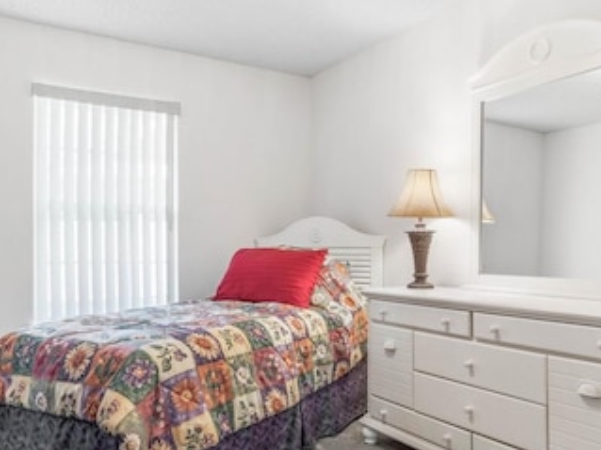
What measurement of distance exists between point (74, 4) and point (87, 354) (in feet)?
6.81

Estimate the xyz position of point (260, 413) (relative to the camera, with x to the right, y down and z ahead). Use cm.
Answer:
(-17, 85, 242)

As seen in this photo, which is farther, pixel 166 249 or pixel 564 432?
pixel 166 249

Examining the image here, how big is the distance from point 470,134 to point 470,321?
3.94 feet

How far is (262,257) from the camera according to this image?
3.49 m

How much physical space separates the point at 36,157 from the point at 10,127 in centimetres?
21

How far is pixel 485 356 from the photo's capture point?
7.05 ft

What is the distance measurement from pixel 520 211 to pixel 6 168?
2.91 metres

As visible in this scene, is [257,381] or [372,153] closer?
[257,381]

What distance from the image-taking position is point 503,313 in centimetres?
209

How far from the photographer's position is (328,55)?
4.05 metres

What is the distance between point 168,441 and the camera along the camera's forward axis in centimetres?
201

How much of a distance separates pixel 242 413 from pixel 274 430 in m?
0.28

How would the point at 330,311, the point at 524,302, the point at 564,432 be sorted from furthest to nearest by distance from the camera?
the point at 330,311
the point at 524,302
the point at 564,432

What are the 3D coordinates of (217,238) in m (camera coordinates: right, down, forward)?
(-0.60, 0.11, 4.10)

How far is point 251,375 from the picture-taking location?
2.45 meters

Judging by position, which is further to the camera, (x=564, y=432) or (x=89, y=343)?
(x=89, y=343)

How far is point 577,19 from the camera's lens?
96.0 inches

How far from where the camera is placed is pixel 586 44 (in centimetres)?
238

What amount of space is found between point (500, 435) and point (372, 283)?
1.63 meters

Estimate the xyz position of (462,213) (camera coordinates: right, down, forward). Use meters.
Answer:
(0.90, -0.06, 3.05)

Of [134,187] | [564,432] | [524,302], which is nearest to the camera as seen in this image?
[564,432]

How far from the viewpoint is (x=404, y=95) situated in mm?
3535
